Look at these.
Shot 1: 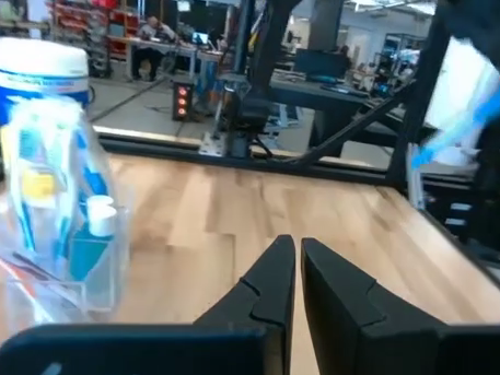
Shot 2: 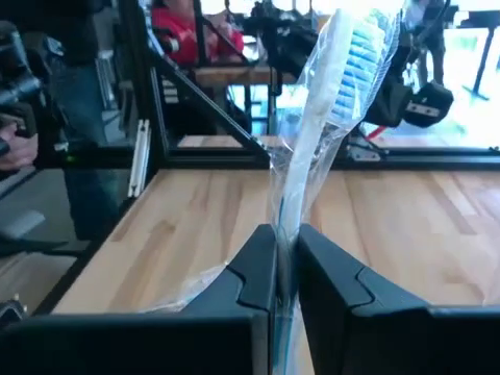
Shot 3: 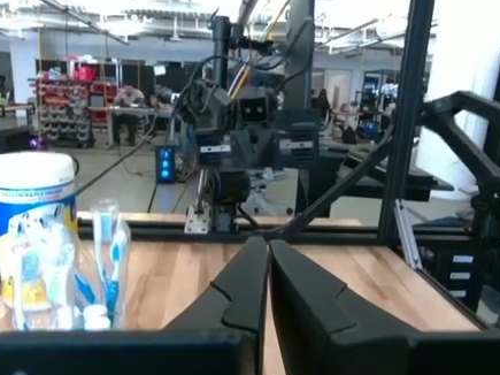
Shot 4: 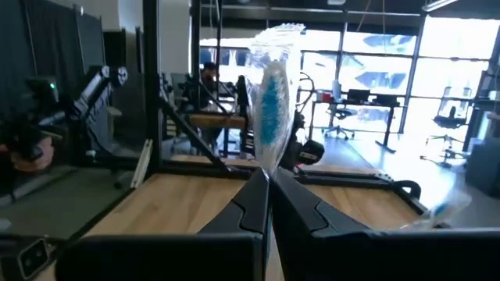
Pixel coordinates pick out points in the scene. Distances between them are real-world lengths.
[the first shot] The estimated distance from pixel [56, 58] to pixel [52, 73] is 0.5 inches.
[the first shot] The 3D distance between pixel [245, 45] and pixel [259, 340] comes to 24.5 inches.
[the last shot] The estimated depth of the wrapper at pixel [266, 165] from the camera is 4.0 inches.
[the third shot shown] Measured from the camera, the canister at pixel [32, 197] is 11.8 inches away.
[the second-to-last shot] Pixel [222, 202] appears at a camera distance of 20.1 inches.
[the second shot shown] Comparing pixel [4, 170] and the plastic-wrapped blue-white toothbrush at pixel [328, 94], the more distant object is pixel [4, 170].
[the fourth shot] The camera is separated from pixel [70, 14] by 102.9 inches.
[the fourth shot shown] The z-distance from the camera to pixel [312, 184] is 30.0 inches.
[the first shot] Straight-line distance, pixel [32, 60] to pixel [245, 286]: 11.2 inches.
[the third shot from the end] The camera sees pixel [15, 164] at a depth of 22.8 inches.
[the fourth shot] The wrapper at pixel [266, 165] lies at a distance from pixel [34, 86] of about 30.1 inches.
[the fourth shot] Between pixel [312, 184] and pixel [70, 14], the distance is 122.3 inches.
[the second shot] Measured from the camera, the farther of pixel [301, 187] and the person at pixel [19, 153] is the person at pixel [19, 153].
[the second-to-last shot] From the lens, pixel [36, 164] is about 12.0 inches away.
